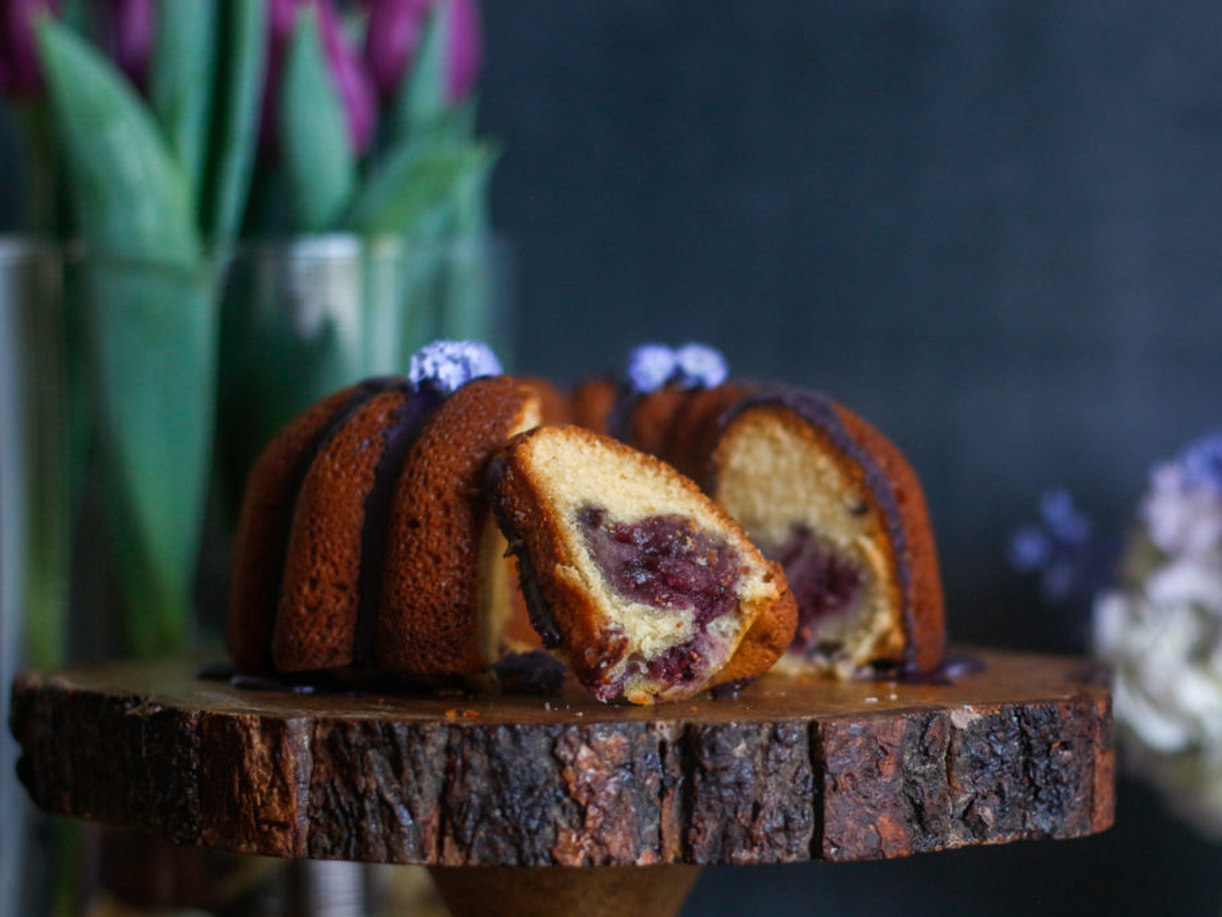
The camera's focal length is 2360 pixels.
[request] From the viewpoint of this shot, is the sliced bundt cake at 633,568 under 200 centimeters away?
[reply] yes
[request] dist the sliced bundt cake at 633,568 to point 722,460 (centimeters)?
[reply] 8.7 centimeters
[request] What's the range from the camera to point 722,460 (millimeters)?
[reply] 734 millimeters
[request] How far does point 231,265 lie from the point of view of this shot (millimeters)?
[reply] 847 millimeters
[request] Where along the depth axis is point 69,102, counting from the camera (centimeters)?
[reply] 81.9 centimeters
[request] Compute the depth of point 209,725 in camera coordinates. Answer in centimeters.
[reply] 63.9 centimeters
